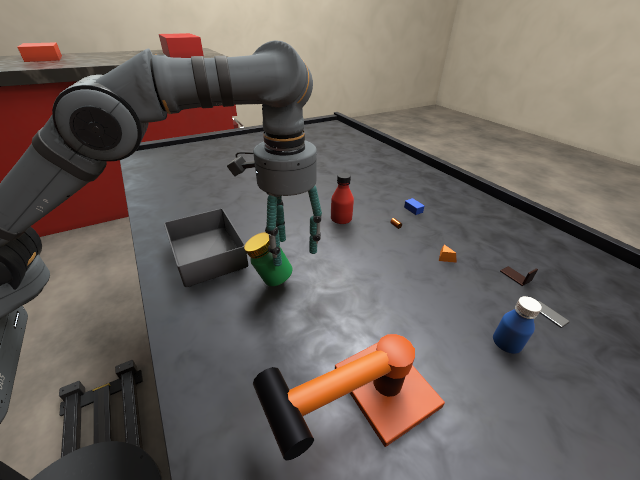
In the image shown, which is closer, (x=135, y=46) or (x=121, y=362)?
(x=121, y=362)

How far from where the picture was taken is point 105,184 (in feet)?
7.323

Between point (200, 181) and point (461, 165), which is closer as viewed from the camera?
point (200, 181)

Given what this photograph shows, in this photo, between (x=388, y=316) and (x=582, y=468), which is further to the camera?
(x=388, y=316)

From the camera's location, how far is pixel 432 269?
2.344 ft

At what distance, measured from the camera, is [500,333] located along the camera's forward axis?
0.540 metres

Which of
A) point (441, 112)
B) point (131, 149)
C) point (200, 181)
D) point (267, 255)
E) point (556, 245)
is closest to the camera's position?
point (131, 149)

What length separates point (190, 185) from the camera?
102.6 cm

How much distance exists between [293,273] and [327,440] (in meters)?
0.340

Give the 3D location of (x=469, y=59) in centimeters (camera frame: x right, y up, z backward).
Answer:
(218.1, 263.4, -462.1)

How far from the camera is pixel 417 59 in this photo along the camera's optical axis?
470.0cm

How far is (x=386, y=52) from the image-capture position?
4387mm

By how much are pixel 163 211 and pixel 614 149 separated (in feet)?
15.088

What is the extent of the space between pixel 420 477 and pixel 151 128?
2.455 m

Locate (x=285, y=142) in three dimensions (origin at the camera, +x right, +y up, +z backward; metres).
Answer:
(-0.051, 0.143, -0.464)

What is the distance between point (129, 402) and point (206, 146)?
1.076 m

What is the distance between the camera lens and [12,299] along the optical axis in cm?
47.2

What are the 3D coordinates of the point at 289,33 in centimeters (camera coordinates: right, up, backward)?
(-35.1, 237.8, -364.7)

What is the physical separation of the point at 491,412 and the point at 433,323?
0.543 feet

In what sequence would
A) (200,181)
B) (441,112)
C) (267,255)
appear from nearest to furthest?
(267,255) → (200,181) → (441,112)

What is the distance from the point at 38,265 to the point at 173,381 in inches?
11.12

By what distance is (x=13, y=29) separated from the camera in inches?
102.31

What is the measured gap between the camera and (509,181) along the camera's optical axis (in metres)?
3.014
